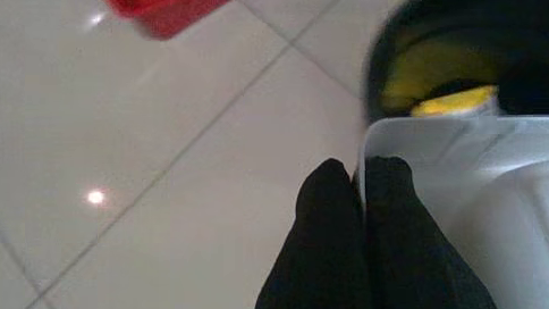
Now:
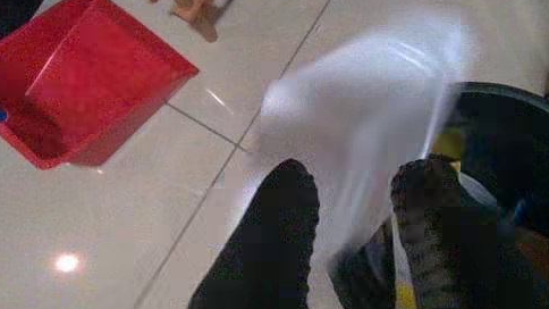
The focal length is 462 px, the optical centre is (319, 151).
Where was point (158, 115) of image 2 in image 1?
[227, 6]
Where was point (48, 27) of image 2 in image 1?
out of view
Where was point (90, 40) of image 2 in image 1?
out of view
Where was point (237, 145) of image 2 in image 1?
[291, 43]
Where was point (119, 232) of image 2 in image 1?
[171, 97]
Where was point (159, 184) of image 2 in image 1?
[215, 63]
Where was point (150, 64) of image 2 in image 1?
out of view
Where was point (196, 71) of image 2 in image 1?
out of view
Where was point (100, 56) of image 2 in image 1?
out of view
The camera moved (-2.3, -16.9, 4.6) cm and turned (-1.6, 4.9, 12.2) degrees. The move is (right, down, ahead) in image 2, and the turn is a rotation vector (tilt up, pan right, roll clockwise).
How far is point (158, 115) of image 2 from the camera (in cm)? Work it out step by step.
Same point in image 1: (227, 6)
Lens distortion: small
Corrected for the turn = (227, 6) rotated by (1.6, -4.9, -12.2) degrees = (153, 16)
Parallax in y = 16 - 115 = -99 px
Pixels from centre = 16 - 151 = -135 px
Depth = (focal length * move down - pixels from centre * move ahead) / parallax = (462 * (-16.9) - (-135) * 4.6) / (-99) = (-7807.8 - (-621)) / (-99) = -7186.8 / (-99) = 72.6 cm
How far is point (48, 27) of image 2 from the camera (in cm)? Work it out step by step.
Same point in image 1: out of view, so can't triangulate
Estimated depth: about 72.1 cm
